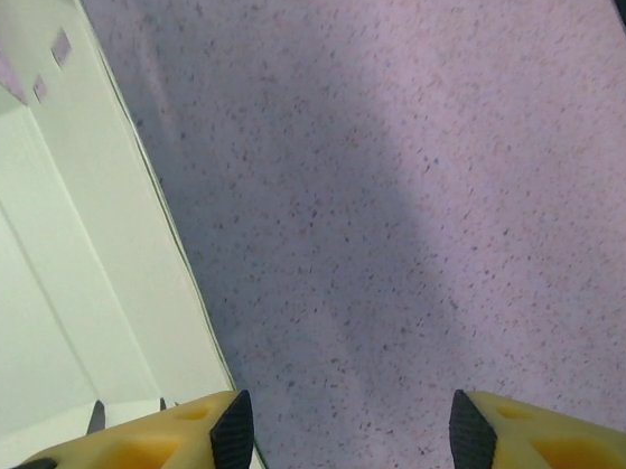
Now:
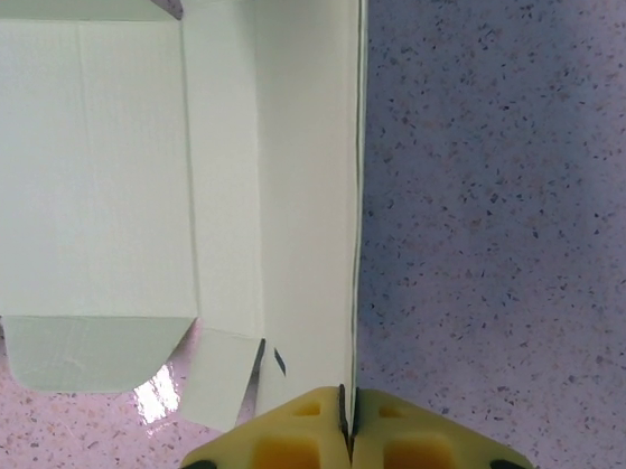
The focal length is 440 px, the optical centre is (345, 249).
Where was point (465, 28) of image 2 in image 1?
[284, 98]
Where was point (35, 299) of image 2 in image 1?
out of view
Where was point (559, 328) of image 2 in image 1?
[371, 308]
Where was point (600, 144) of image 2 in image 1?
[383, 177]
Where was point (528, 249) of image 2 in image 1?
[342, 250]
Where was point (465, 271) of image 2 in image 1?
[297, 268]
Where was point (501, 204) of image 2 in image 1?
[319, 218]
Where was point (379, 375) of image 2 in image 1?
[233, 358]
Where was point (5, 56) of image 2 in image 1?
out of view
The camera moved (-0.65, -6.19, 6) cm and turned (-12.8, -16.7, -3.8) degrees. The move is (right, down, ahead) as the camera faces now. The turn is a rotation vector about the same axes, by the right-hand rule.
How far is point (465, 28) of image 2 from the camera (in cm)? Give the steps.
Match in image 1: (284, 98)
Lens distortion: small
With the camera's turn undone = (284, 98) rotated by (12.8, 16.7, 3.8) degrees = (429, -25)
Shift in y = -25 - 28 = -53 px
Pixels from centre = -25 - 249 = -274 px
Depth = (focal length × move down - pixels from centre × move ahead) / shift = (440 × (-6.19) - (-274) × 6) / (-53) = (-2723.6 - (-1644)) / (-53) = -1079.6 / (-53) = 20.4 cm
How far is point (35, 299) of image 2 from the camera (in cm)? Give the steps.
Match in image 1: out of view, so can't triangulate
Estimated depth ≈ 21.0 cm
